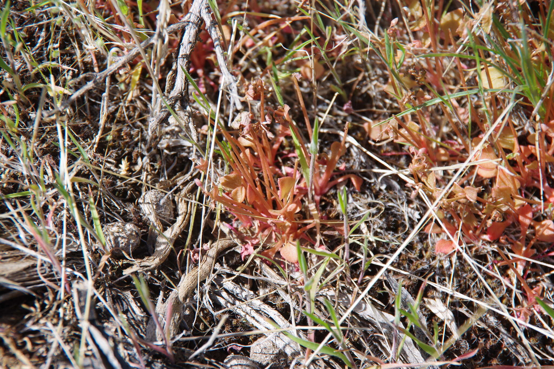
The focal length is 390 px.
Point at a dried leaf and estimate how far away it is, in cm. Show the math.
Pixel: (442, 313)
Opposite edges: (426, 298), (459, 337)
Size in pixels = √((459 − 426)² + (337 − 298)²) = 51 px
Actual size ≈ 1.6 cm
Distance = focal length × actual size ÷ size in pixels = 390 × 1.6 ÷ 51 = 12.2 cm
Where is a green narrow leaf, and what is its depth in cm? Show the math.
Pixel: (316, 346)
Opposite edges: (271, 323), (351, 364)
Size in pixels = √((351 − 271)² + (364 − 323)²) = 90 px
Actual size ≈ 2.3 cm
Distance = focal length × actual size ÷ size in pixels = 390 × 2.3 ÷ 90 = 10.0 cm
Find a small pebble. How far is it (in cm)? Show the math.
Pixel: (121, 238)
Opposite edges: (106, 239), (139, 236)
Size in pixels = √((139 − 106)² + (239 − 236)²) = 33 px
Actual size ≈ 1.0 cm
Distance = focal length × actual size ÷ size in pixels = 390 × 1.0 ÷ 33 = 11.8 cm
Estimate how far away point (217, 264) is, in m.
0.12
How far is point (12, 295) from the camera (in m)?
0.10
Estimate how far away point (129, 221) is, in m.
0.12
